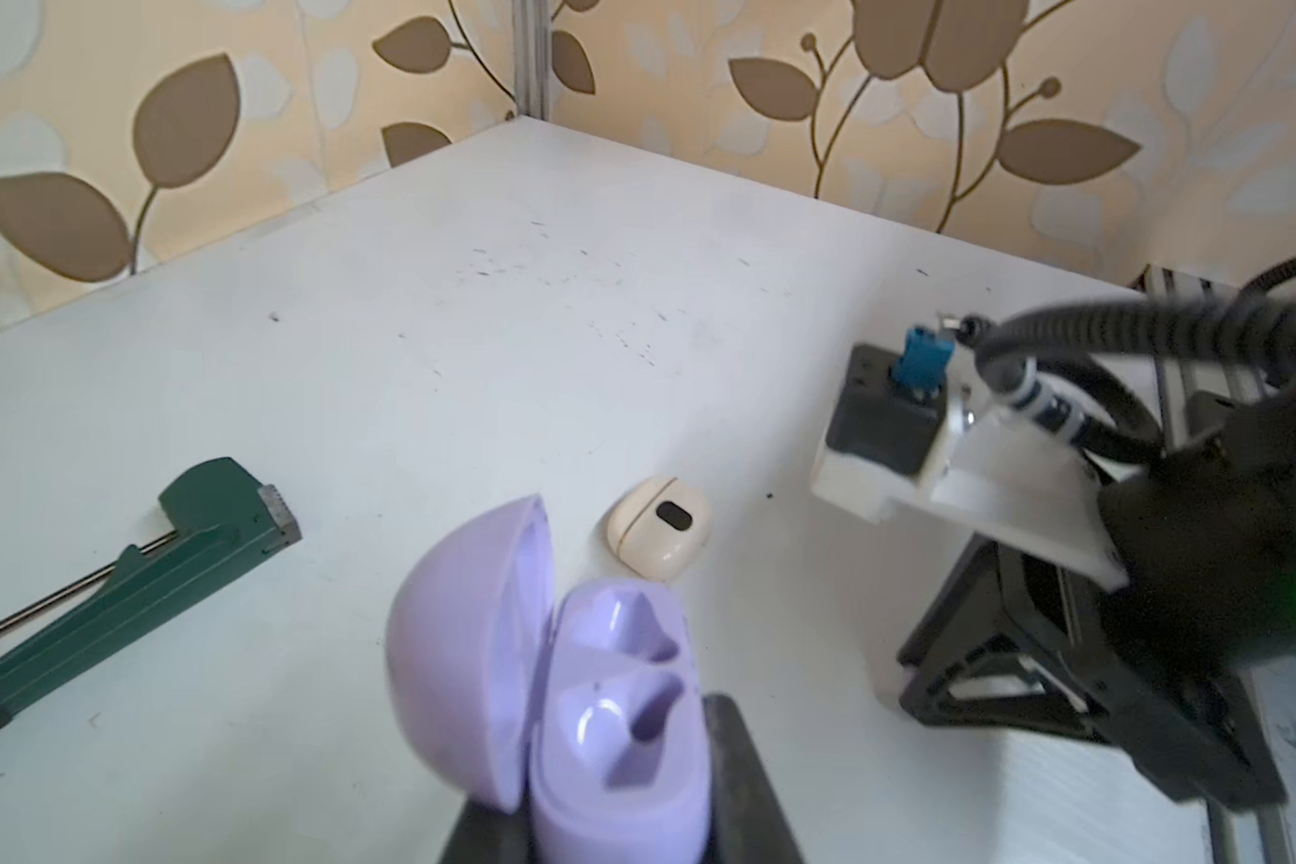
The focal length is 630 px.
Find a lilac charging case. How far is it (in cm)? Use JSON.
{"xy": [558, 709], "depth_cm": 7.4}
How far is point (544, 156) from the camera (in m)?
0.711
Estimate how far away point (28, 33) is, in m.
0.415
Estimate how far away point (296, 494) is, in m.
0.335
